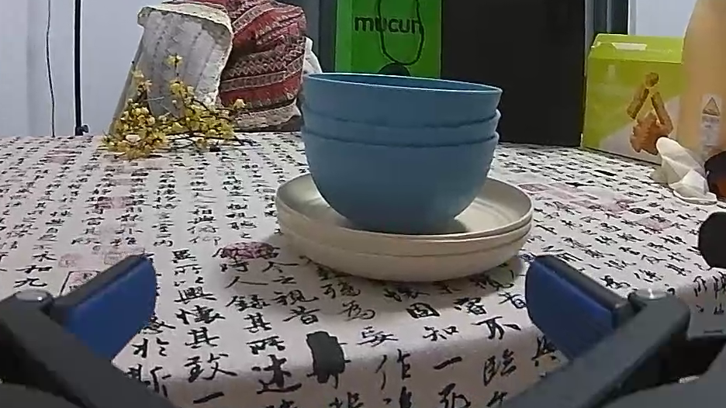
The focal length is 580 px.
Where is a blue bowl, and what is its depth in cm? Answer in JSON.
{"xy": [388, 188], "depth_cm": 39.9}
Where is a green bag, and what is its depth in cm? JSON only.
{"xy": [388, 26], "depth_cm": 102.7}
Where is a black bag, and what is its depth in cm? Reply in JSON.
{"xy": [513, 15], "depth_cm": 100.7}
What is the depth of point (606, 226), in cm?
51.2
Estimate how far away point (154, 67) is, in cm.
149.5
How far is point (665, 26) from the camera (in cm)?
302.3
